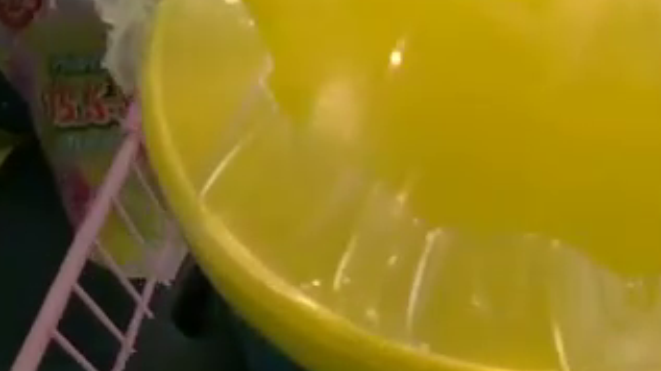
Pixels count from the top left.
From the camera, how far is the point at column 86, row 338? approx. 49.6 cm
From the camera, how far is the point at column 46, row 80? approx. 44.0 cm
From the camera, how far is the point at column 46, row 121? approx. 45.5 cm
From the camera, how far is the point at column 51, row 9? approx. 42.0 cm
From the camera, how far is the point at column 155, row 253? approx. 47.7 cm
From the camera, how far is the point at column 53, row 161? approx. 47.4 cm
